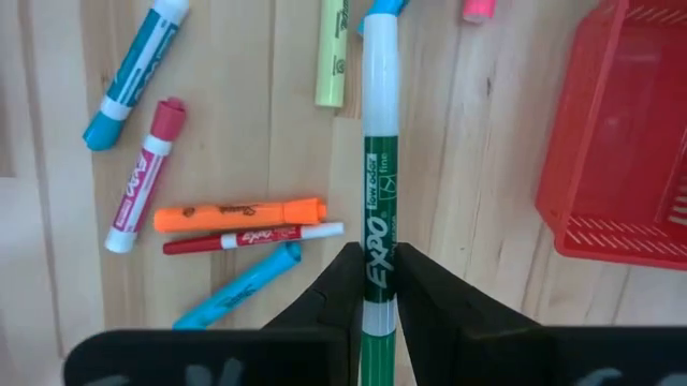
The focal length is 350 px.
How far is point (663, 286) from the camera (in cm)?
25.7
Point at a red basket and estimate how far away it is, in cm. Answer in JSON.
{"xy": [612, 197], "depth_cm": 24.3}
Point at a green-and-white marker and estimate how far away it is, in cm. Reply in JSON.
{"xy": [380, 46], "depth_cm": 8.9}
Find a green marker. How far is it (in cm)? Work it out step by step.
Pixel: (335, 25)
Opposite edges: (319, 52), (346, 54)
Apparent size = sqrt((346 - 319)^2 + (54 - 52)^2) = 27 px
Actual size: about 1.7 cm
Depth = focal length * actual size / apparent size = 350 * 1.7 / 27 = 22.0 cm
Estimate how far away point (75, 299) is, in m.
0.282
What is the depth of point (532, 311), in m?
0.266
